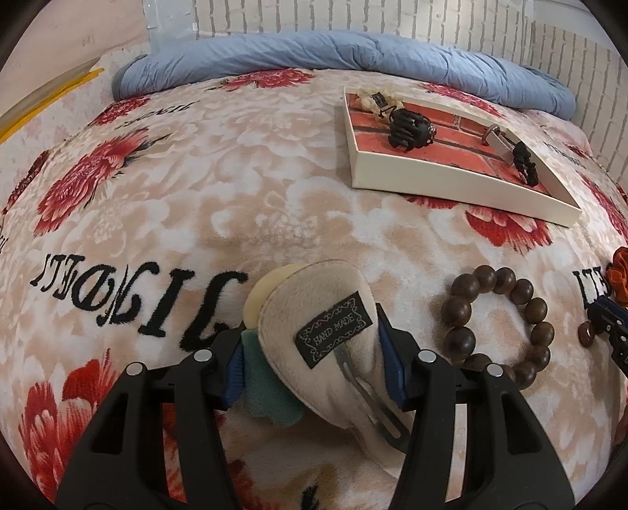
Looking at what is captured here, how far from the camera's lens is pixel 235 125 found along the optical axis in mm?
288

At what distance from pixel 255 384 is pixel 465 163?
1.005ft

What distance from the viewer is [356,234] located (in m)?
0.17

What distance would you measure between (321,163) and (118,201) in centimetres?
22.1

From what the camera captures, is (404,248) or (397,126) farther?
(397,126)

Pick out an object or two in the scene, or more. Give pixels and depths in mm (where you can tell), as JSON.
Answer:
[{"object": "tray", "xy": [452, 188], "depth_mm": 181}, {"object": "beige plush hair clip", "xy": [318, 310], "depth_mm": 87}, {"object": "brown wooden bead bracelet", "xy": [499, 318]}]

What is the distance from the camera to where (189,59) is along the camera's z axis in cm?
53.8

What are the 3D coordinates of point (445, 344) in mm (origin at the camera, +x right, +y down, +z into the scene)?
(73, 50, 114)

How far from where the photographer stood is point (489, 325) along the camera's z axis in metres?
0.12

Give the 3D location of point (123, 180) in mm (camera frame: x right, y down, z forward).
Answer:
(-231, -90, 217)

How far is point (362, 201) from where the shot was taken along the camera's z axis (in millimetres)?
189

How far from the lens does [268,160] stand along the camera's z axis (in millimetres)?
223

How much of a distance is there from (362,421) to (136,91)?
1.10m

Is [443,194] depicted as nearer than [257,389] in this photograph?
No

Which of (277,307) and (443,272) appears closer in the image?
(277,307)

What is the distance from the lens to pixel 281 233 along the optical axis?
0.17m

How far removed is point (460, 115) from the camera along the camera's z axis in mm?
315

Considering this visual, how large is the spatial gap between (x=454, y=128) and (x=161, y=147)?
46.1cm
